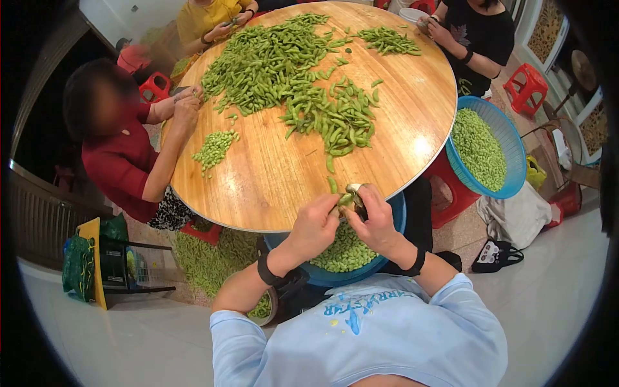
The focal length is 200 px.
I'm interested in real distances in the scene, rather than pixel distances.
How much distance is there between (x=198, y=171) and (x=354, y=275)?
533 mm

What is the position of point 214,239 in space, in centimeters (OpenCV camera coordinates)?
(-67.1, 35.8, 120.1)

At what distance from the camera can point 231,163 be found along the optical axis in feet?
1.622

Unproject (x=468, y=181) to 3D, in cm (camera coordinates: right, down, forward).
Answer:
(51.1, -1.9, 50.1)

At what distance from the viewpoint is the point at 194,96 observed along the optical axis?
0.535m

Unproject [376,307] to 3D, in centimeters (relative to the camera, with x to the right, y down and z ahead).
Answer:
(9.8, 18.7, 25.4)

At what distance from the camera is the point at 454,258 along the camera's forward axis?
0.870m

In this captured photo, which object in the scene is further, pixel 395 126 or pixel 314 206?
pixel 395 126

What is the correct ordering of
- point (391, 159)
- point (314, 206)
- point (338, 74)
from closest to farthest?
point (314, 206)
point (391, 159)
point (338, 74)

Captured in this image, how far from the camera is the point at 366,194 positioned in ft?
0.996

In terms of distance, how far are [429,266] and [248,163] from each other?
467mm

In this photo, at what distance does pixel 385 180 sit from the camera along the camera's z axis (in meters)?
0.403

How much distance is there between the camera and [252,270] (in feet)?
1.012

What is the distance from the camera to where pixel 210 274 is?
1.137 metres

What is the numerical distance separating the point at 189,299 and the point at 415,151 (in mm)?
1721

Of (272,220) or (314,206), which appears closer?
(314,206)

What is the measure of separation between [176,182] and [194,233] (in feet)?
2.999

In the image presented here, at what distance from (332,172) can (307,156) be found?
73mm

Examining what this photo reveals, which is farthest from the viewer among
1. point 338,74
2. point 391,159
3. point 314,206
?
point 338,74

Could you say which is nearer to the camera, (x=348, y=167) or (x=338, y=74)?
(x=348, y=167)

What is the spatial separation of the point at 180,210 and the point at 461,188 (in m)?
1.193

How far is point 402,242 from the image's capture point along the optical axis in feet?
1.038

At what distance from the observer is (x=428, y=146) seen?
1.309 feet
